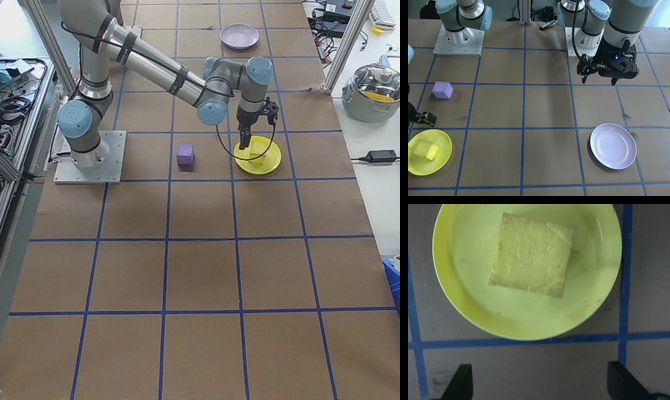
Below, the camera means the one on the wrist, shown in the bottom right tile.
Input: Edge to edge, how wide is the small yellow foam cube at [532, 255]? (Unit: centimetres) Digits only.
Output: 5.6
